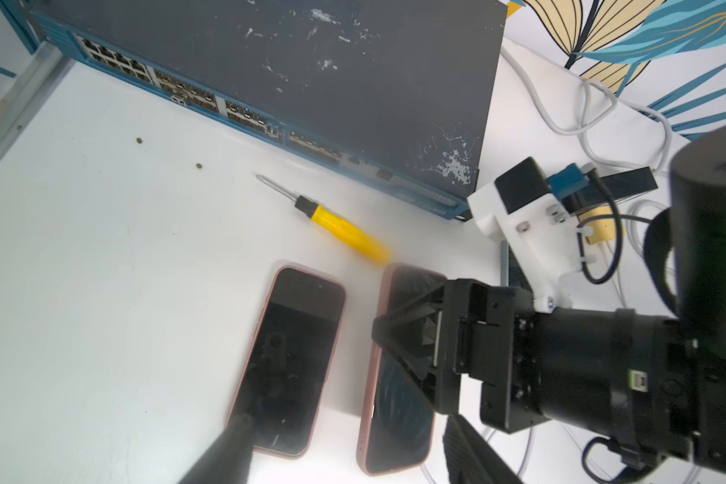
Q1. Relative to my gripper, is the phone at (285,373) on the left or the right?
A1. Left.

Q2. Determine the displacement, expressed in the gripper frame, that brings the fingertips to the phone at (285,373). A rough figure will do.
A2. Left 55 mm, down 114 mm and forward 128 mm.

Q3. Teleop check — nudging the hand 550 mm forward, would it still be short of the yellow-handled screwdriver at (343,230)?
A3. No.

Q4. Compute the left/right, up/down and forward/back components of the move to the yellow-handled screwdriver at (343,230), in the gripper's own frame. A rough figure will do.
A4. Left 3 mm, down 22 mm and forward 220 mm.

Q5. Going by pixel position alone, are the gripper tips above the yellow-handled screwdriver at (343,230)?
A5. No.

